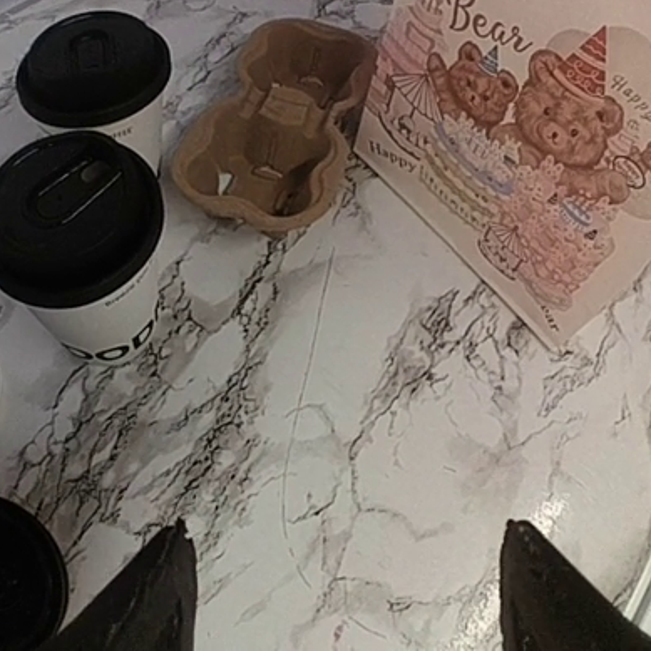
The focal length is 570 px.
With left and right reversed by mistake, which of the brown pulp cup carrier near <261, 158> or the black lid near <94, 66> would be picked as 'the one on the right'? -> the black lid
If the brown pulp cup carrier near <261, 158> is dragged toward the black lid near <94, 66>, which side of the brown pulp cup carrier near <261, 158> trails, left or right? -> right
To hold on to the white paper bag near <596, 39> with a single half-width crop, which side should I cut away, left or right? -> left
